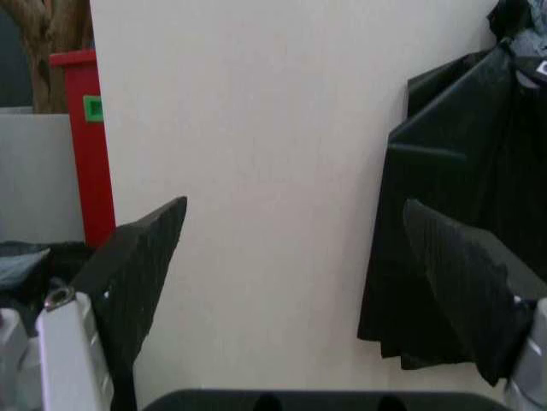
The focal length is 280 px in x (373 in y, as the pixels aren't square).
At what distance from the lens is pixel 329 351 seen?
0.49 metres

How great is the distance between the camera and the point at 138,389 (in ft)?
1.73

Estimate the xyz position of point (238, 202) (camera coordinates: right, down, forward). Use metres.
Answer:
(-0.056, -0.007, 0.441)

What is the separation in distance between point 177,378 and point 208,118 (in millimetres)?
363

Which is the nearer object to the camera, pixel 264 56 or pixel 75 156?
pixel 264 56

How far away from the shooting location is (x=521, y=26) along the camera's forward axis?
335mm

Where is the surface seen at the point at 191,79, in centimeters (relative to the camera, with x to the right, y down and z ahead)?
(-12.0, -14.3, 40.7)

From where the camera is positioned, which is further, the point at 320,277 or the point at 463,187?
the point at 320,277

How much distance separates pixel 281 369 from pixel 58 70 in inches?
31.27

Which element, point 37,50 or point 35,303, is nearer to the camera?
point 35,303

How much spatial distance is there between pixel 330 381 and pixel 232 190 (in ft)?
1.03

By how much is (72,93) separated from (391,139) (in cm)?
61.8

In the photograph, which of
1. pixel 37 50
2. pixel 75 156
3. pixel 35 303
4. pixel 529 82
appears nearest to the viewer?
pixel 529 82

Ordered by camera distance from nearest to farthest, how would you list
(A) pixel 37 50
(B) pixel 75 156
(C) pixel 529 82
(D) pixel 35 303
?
(C) pixel 529 82, (D) pixel 35 303, (B) pixel 75 156, (A) pixel 37 50

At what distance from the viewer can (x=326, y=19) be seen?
1.251 feet

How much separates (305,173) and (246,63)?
0.488 ft

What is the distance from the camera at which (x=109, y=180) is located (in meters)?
0.58

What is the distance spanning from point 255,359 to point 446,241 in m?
0.46

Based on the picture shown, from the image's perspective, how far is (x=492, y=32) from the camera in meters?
0.37

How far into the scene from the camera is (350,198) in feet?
1.41

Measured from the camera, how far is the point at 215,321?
487 millimetres

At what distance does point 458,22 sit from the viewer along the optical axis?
0.37 metres

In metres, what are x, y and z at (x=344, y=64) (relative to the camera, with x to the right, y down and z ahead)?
(0.102, -0.153, 0.392)
